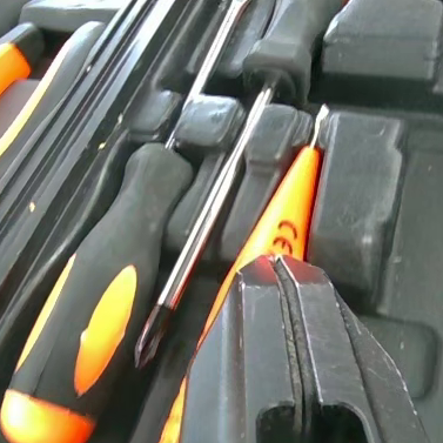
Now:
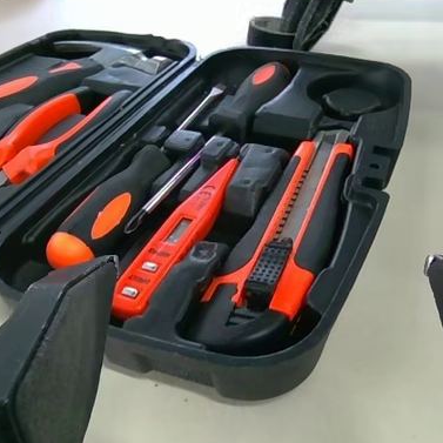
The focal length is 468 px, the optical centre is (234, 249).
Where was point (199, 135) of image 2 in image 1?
[234, 105]
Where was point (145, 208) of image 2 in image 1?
[164, 301]
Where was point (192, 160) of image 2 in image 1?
[230, 162]
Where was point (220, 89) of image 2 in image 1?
out of view
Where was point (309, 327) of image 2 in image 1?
out of view
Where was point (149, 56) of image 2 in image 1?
out of view
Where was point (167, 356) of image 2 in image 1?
out of view
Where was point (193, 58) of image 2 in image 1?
out of view
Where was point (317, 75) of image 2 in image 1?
out of view
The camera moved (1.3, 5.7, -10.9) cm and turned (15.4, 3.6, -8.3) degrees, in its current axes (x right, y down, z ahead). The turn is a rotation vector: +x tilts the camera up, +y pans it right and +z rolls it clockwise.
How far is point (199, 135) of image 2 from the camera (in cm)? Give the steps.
In image 1: (234, 105)
Lens distortion: small
With the camera's turn undone = (234, 105) rotated by (-15.4, -3.6, 8.3) degrees = (216, 234)
Shift in y = 234 − 135 = 99 px
Pixels from centre = 234 − 249 = -15 px
Depth = (focal length × move down − pixels from centre × move ahead) ÷ shift = (468 × 5.7 − (-15) × (-10.9)) ÷ 99 = (2667.6 − 163.5) ÷ 99 = 2504.1 ÷ 99 = 25.3 cm
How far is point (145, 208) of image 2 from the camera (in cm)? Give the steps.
In image 1: (164, 301)
Lens distortion: small
With the camera's turn undone = (164, 301) rotated by (-15.4, -3.6, 8.3) degrees = (111, 423)
Shift in y = 423 − 208 = 215 px
Pixels from centre = 423 − 249 = 174 px
Depth = (focal length × move down − pixels from centre × move ahead) ÷ shift = (468 × 5.7 − 174 × (-10.9)) ÷ 215 = (2667.6 − (-1896.6)) ÷ 215 = 4564.2 ÷ 215 = 21.2 cm
